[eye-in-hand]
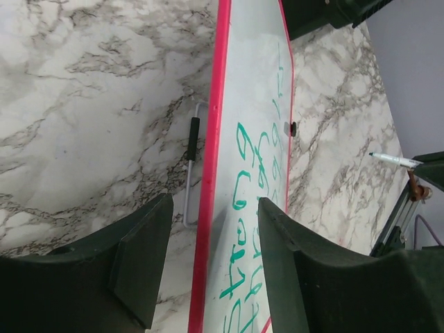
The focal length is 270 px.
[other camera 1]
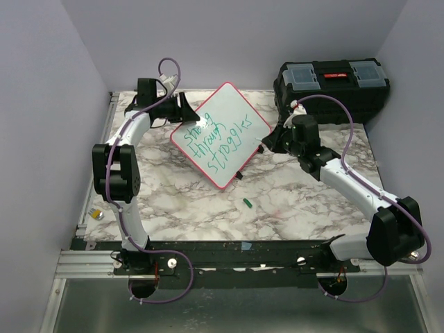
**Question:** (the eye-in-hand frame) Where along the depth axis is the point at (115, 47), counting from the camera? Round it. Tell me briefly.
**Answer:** Somewhere near 0.28 meters.

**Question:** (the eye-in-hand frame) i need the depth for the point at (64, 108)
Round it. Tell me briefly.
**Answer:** The camera is 0.24 meters from the point at (64, 108).

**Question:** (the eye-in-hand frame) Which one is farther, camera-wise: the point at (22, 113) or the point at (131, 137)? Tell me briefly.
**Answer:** That would be the point at (131, 137).

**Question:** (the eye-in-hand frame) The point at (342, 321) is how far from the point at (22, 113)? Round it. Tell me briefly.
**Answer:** I'd say 0.27 meters.

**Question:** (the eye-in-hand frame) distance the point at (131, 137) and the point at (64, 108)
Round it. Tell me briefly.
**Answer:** Approximately 0.07 meters.

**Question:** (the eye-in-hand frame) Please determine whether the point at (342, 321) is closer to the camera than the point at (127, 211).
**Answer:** Yes

